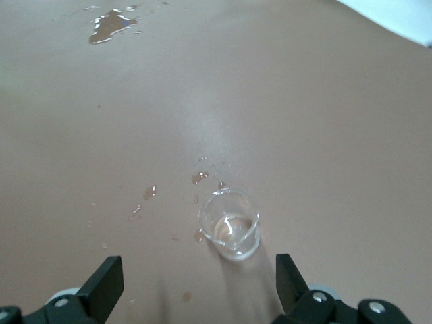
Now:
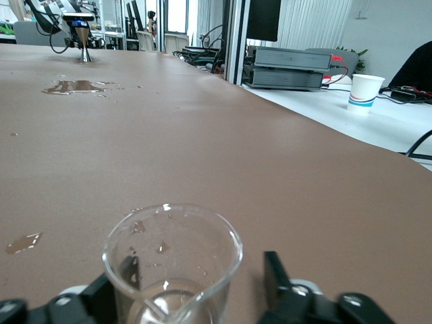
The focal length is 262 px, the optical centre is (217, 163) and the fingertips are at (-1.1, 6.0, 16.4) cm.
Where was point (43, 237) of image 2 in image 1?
[157, 188]
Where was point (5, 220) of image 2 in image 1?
[133, 180]
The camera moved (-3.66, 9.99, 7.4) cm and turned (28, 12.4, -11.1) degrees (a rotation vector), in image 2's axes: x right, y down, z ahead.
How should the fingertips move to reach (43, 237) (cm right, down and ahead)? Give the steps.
In image 1: (157, 188)
Lens distortion: small
Corrected for the turn = (157, 188) rotated by (-28, -12.4, 11.1) degrees = (54, 322)
Parallax in y = 322 - 237 = 85 px
Pixels from centre = 322 - 163 = 159 px
Depth = (focal length · move down - pixels from centre · move ahead) / parallax = (262 · 9.99 - 159 · 7.4) / 85 = (2617.38 - 1176.6) / 85 = 1440.78 / 85 = 17.0 cm
Right of the camera ≈ -11.5 cm
Down from the camera ≈ 4.9 cm
From the fingertips = (right, down, depth) - fingertips = (-11.5, 4.9, 17.0) - (-1.1, 6.0, 16.4) = (-10.4, -1.1, 0.6) cm
Between the fingers? no
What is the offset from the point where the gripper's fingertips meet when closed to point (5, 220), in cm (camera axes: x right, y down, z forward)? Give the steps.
In image 1: (133, 180)
Lens distortion: small
Corrected for the turn = (133, 180) rotated by (-28, -12.4, 11.1) degrees = (26, 305)
Parallax in y = 305 - 220 = 85 px
Pixels from centre = 305 - 163 = 142 px
Depth = (focal length · move down - pixels from centre · move ahead) / parallax = (262 · 9.99 - 142 · 7.4) / 85 = (2617.38 - 1050.8) / 85 = 1566.58 / 85 = 18.4 cm
Right of the camera ≈ -15.1 cm
Down from the camera ≈ 4.1 cm
From the fingertips = (right, down, depth) - fingertips = (-15.1, 4.1, 18.4) - (-1.1, 6.0, 16.4) = (-14.0, -1.9, 2.0) cm
Between the fingers? no
